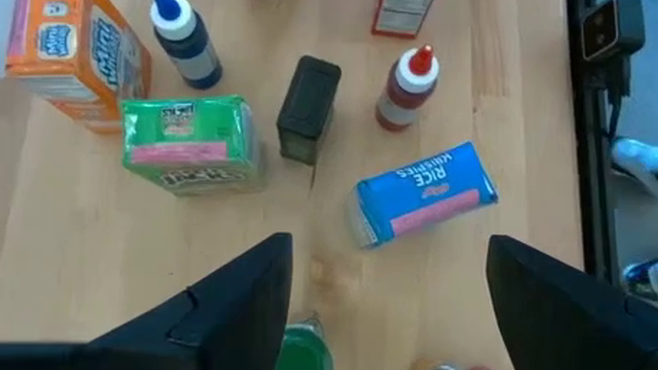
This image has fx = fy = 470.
| the spot at 271,231 distance to camera | 0.383 m |
| farthest of the spot at 111,195 and the spot at 645,115 | the spot at 645,115 |
| nearer item, the spot at 89,120 vs the spot at 447,39 | the spot at 89,120 |
| the spot at 605,138 distance to camera | 0.408 m |
| line length the spot at 442,128 to the spot at 605,138 | 0.149 m |
| estimated depth of the spot at 442,128 | 0.405 m |
